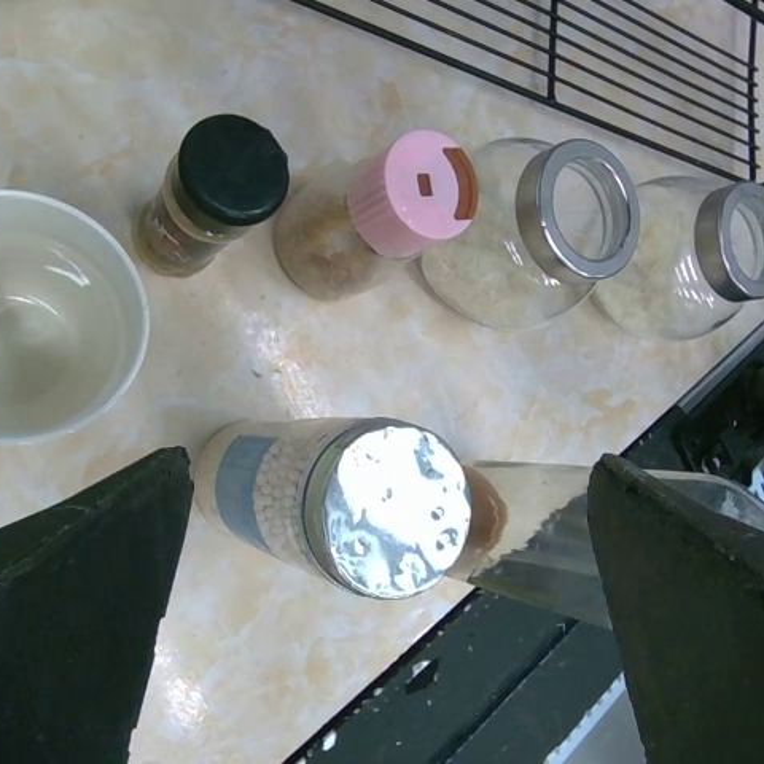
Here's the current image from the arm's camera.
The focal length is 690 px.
**Is the silver-lidded jar @ (335, 492) to the right or left of the gripper in the image?**
left

**The yellow-handled ceramic cup @ (2, 317) is fixed in place; which horizontal direction should the silver-lidded jar @ (335, 492) be shifted to reach it?**
left

**Is the gripper positioned left of the small spice jar @ (223, 190)? (Y/N)**
N

**Would the gripper's fingertips be short of the yellow-handled ceramic cup @ (2, 317) after a 7 centimeters push forward? (Y/N)**
Y

